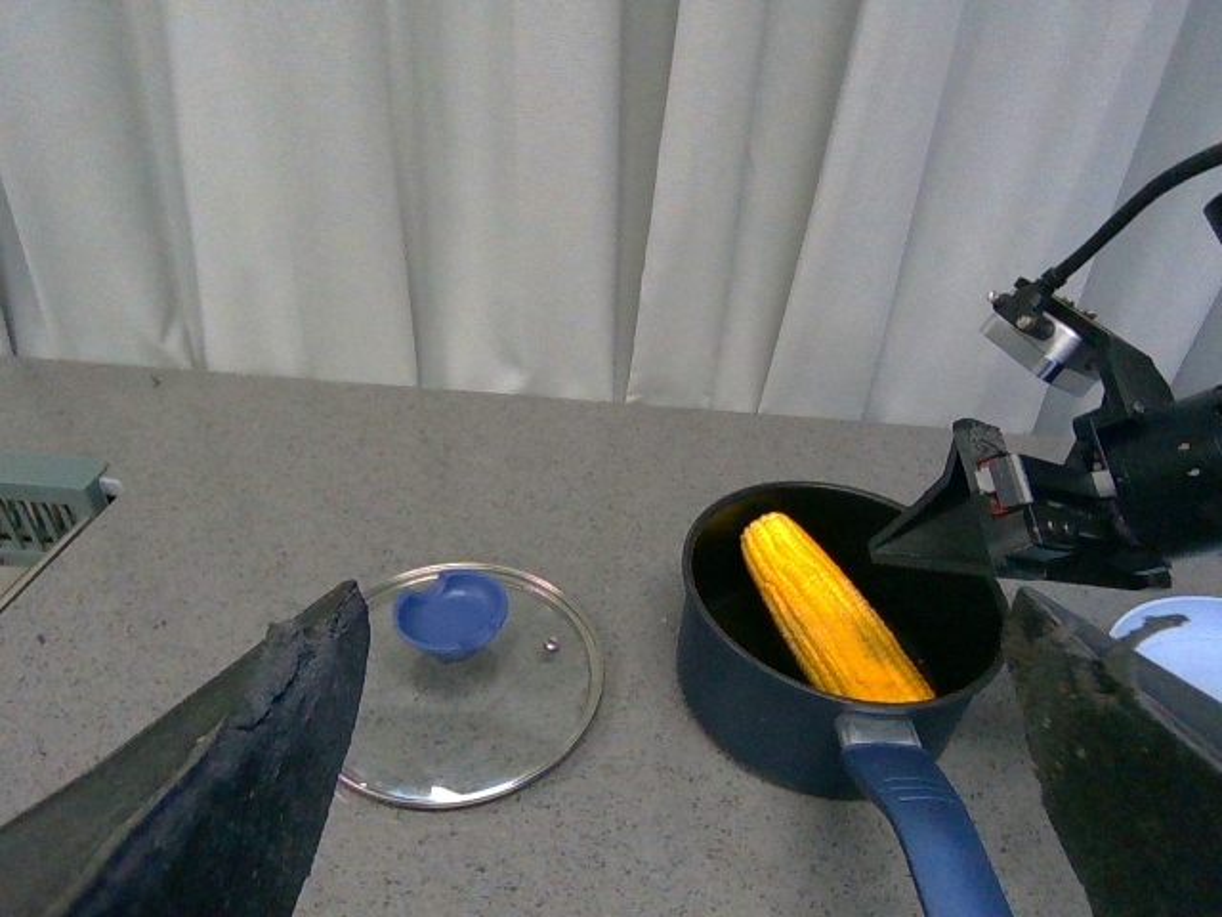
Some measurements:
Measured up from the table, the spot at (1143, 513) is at 19.6 cm.
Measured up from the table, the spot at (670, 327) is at 8.6 cm.
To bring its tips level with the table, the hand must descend 27.6 cm.
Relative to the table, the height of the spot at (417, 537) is 0.0 cm.
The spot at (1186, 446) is 22.1 cm above the table.
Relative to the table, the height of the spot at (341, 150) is 21.3 cm.
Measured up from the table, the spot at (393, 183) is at 18.9 cm.
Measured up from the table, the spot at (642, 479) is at 0.0 cm.
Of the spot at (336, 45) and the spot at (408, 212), the spot at (336, 45) is higher.
